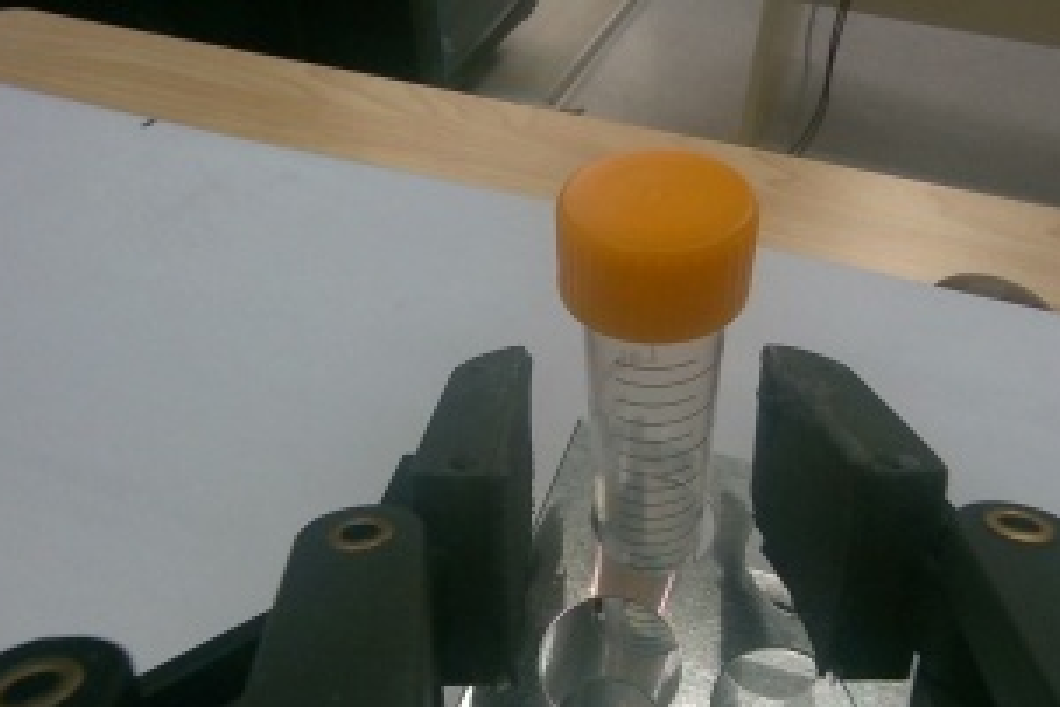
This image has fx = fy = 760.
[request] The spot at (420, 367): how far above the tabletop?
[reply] 0.0 cm.
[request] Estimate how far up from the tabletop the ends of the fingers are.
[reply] 8.3 cm.
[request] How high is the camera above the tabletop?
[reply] 17.4 cm.
